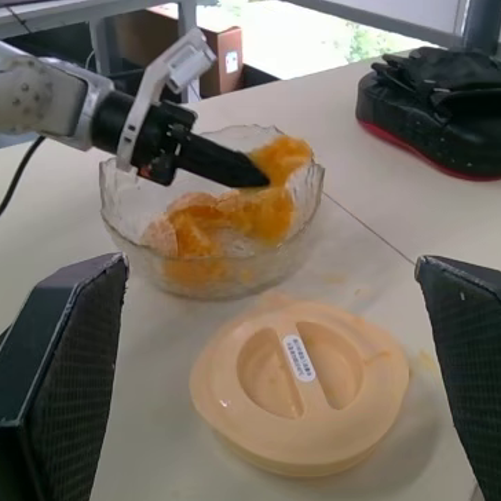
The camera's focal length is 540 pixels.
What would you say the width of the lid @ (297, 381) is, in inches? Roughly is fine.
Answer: Approximately 5in
